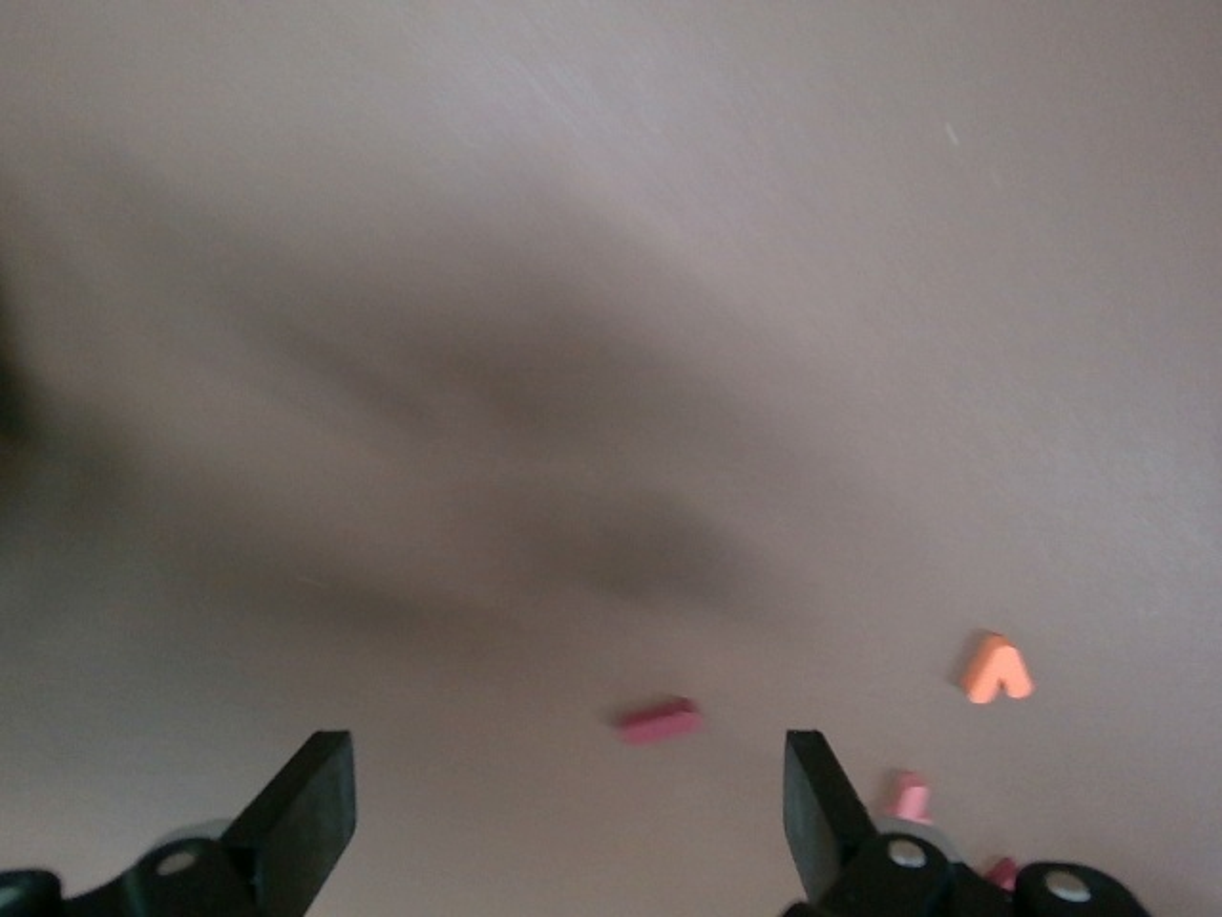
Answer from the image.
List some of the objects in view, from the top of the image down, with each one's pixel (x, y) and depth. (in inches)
- pink plastic block: [678, 717], 10.5 in
- pink plastic block: [909, 803], 11.2 in

